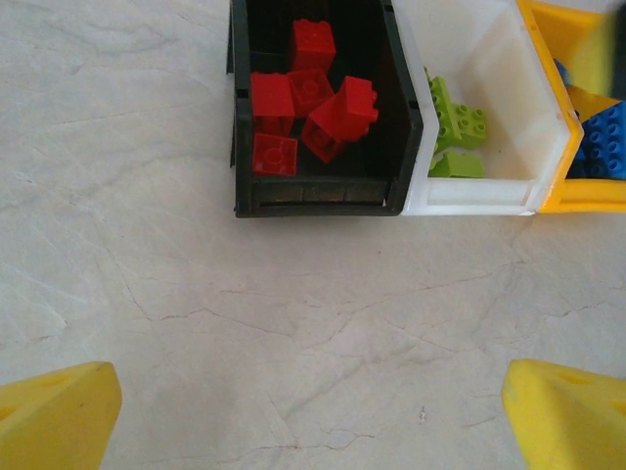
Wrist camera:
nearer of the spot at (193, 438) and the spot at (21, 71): the spot at (193, 438)
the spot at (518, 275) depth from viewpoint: 31.9 centimeters
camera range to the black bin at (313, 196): 26.2 centimeters
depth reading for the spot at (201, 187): 28.3 centimeters
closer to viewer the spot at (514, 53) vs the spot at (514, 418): the spot at (514, 418)
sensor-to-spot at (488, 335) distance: 29.3 centimeters
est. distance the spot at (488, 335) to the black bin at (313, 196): 17.3 centimeters
